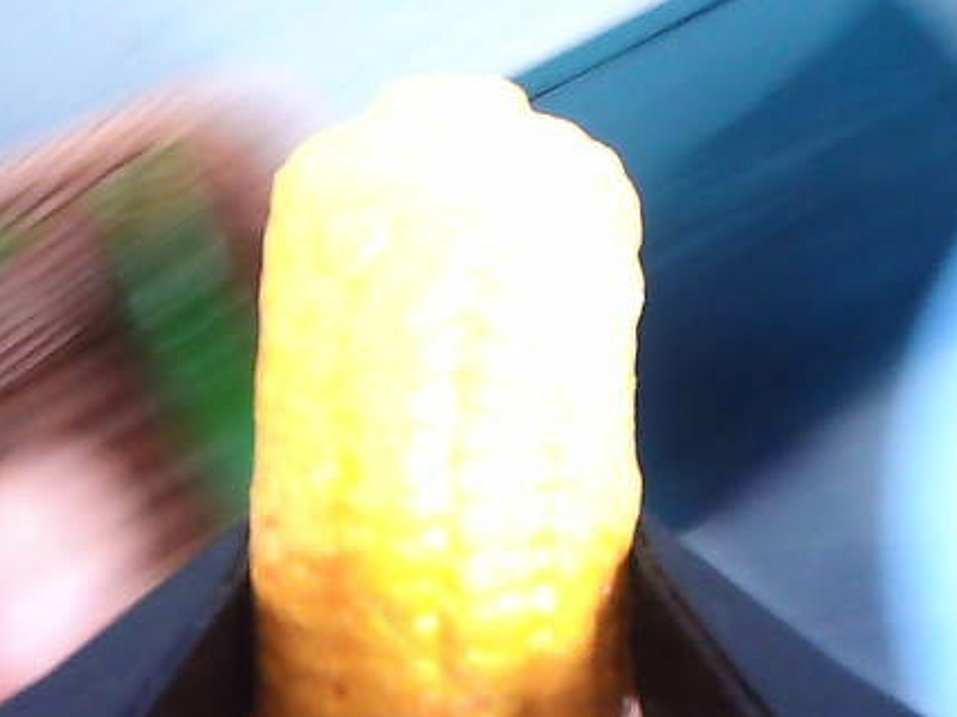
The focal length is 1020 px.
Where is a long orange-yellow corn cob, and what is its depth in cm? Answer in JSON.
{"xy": [448, 477], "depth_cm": 9.1}
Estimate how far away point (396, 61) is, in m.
0.38
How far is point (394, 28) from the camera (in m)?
0.39
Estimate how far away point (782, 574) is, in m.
0.32
